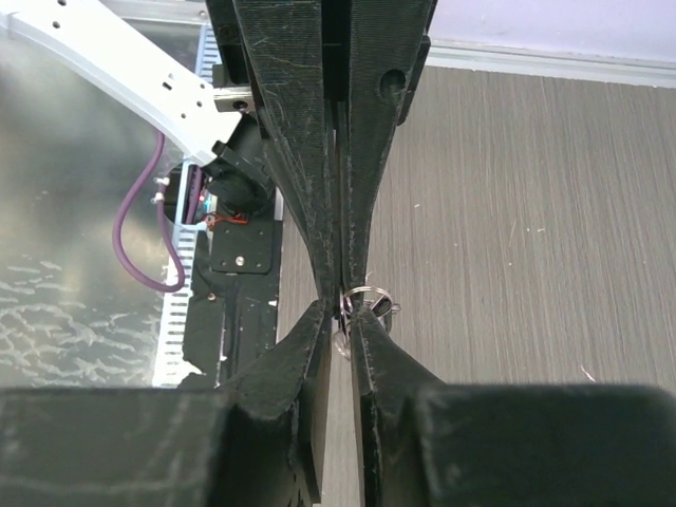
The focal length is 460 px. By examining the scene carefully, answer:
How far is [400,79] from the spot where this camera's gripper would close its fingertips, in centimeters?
7.4

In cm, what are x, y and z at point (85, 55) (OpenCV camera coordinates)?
(-19.9, -15.6, 36.3)

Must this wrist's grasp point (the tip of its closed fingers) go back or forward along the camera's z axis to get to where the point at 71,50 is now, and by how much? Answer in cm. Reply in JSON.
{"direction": "forward", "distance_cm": 21.0}

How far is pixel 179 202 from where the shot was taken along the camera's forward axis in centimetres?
55.9

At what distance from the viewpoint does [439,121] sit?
2.056 ft

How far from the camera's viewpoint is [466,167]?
0.608m

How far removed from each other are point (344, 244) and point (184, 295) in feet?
1.376

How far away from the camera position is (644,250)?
59.3 centimetres

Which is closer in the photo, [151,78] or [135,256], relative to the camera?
[151,78]

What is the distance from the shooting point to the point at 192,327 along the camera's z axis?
0.514 metres

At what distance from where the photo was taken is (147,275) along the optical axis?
1.744ft

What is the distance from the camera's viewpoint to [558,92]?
25.95 inches

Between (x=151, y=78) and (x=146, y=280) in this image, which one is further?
(x=146, y=280)

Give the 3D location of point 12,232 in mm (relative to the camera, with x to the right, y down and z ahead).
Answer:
(-375, -24, 530)

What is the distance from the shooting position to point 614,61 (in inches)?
28.27

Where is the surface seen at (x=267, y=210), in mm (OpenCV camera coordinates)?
(-85, -52, 558)

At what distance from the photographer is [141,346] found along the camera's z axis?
1.652 ft

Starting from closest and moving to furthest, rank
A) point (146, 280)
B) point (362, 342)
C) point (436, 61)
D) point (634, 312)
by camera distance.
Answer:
point (362, 342) → point (146, 280) → point (634, 312) → point (436, 61)

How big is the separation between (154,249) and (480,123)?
0.458m

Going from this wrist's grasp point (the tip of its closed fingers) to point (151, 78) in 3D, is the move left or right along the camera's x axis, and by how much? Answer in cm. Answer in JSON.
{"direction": "left", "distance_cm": 15.8}

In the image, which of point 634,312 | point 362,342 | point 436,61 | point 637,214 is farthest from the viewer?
point 436,61

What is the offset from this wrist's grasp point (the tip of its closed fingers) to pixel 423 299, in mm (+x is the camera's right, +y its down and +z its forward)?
(102, 36, 400)

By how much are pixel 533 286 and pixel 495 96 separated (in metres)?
0.279

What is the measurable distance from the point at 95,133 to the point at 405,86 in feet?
1.842

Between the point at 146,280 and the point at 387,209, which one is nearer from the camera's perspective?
the point at 146,280

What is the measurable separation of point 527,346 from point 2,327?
59.4 centimetres

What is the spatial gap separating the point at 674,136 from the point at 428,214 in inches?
15.87
